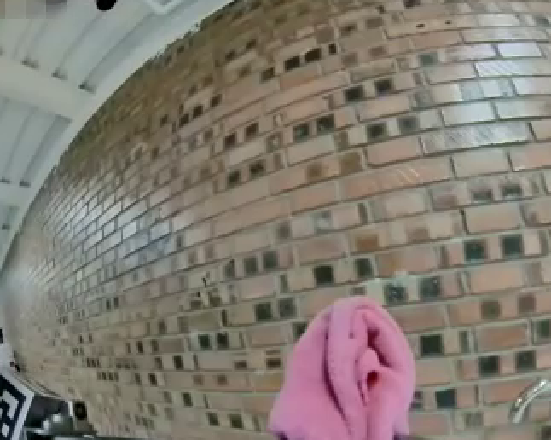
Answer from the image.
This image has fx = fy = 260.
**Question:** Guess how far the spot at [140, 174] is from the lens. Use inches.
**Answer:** 39.8 in

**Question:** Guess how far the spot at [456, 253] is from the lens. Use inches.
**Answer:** 16.3 in

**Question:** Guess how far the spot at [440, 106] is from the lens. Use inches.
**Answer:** 19.9 in

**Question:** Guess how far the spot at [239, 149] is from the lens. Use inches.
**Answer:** 29.8 in

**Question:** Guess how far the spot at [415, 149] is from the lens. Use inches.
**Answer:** 20.0 in

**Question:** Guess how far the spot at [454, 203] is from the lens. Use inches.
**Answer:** 17.3 in

